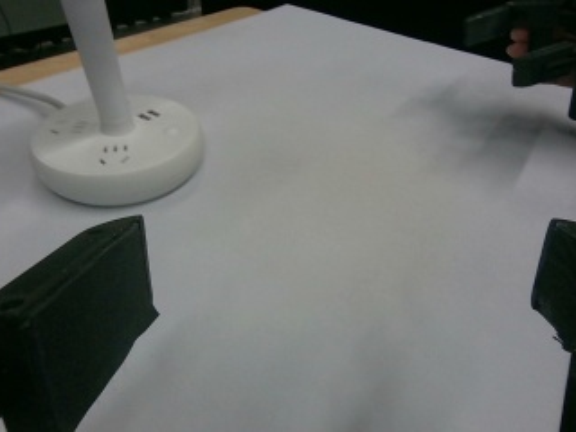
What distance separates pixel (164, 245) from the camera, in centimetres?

Close to 24.3 cm.

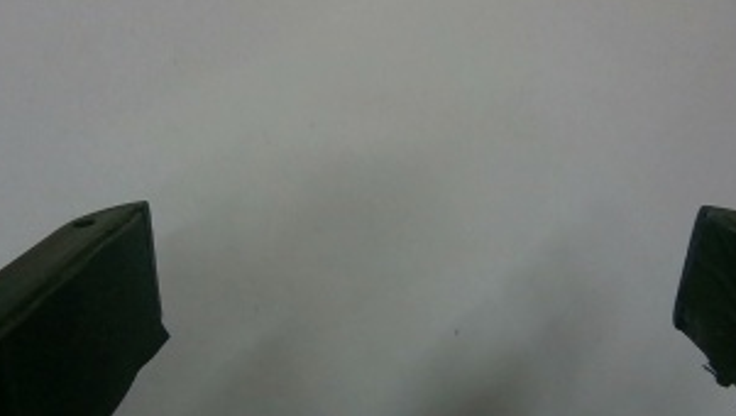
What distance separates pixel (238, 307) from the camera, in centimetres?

Close to 12.5 cm.

